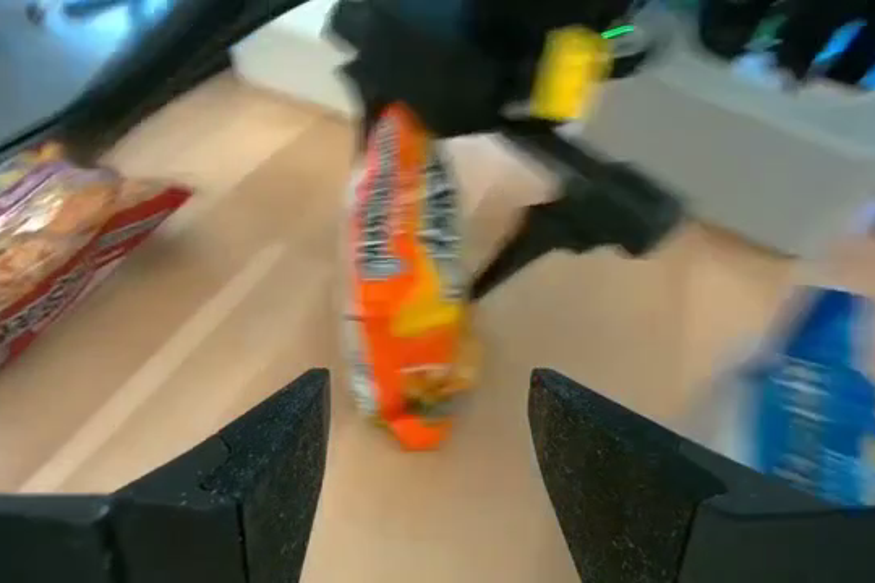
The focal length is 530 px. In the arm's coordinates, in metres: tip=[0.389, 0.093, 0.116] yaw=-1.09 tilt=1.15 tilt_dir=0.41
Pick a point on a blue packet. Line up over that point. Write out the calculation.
Blue packet: at (822, 439)
Going straight down, the gripper lands at: (358, 579)
Error right in the picture ≈ 0.105 m
Error up in the picture ≈ 0.003 m
Picture right, in the arm's axes = (cos(yaw), sin(yaw)) = (cos(-1.09), sin(-1.09)) = (0.462, -0.887)
Picture up, in the arm's axes = (-sin(yaw), cos(yaw)) = (0.887, 0.462)
Move = error right × picture right + error up × picture up = 0.105 × (0.462, -0.887) + 0.003 × (0.887, 0.462) = (0.051, -0.092) m
Target = tip + move = (0.389, 0.093) + (0.051, -0.092) = (0.440, 0.001) m
Length of the move = √(0.051² + (-0.092)²) = 0.105 m
Already lined up (within 0.02 m)? 0.105 ≥ 0.02, so no
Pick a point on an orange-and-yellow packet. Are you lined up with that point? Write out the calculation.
Orange-and-yellow packet: at (409, 326)
Going straight down, the gripper lands at: (358, 579)
Error right in the picture ≈ 0.010 m
Error up in the picture ≈ 0.069 m
Picture right, in the arm's axes = (cos(yaw), sin(yaw)) = (cos(-1.09), sin(-1.09)) = (0.462, -0.887)
Picture up, in the arm's axes = (-sin(yaw), cos(yaw)) = (0.887, 0.462)
Move = error right × picture right + error up × picture up = 0.010 × (0.462, -0.887) + 0.069 × (0.887, 0.462) = (0.066, 0.023) m
Target = tip + move = (0.389, 0.093) + (0.066, 0.023) = (0.455, 0.116) m
Length of the move = √(0.066² + 0.023²) = 0.070 m
Lined up (within 0.02 m)? 0.070 ≥ 0.02, so no
